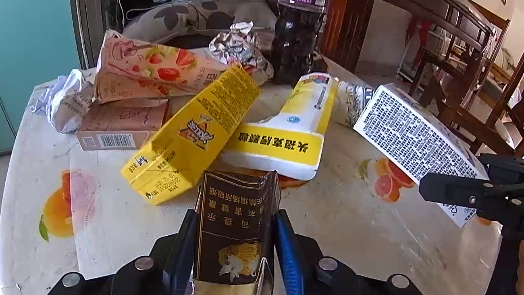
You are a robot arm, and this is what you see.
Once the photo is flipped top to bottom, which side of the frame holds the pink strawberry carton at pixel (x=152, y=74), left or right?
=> Left
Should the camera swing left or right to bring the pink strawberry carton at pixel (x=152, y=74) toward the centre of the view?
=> Left
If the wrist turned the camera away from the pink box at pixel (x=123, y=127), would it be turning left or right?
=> Right
